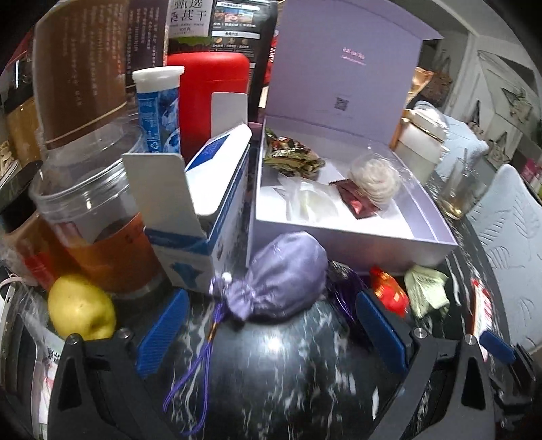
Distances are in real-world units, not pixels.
The distance separating the point at 171,315 and the point at 213,54 is roughly 7.8 in.
Seen from the camera, the point at 171,315 lies at a depth of 3.4 in.
The 3D distance between the point at 312,200 and the point at 297,199 comes to 0.6 in.
Of the point at 423,272 and the point at 213,54, the one sitting further away is the point at 423,272.
A straight line from the point at 295,222 to the point at 171,274 would be 3.6 in long.
Of the point at 171,274 and the point at 312,200, the shallower in depth is the point at 171,274.
From the lens, the point at 295,222 is about 5.4 in away.
